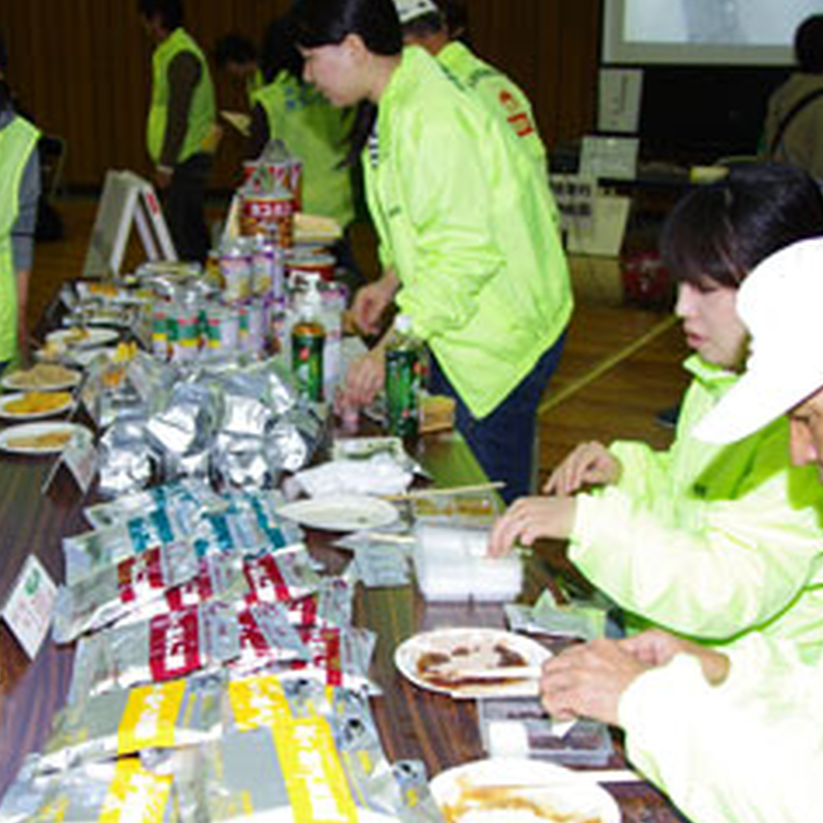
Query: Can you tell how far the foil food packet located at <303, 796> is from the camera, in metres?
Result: About 1.31 m.
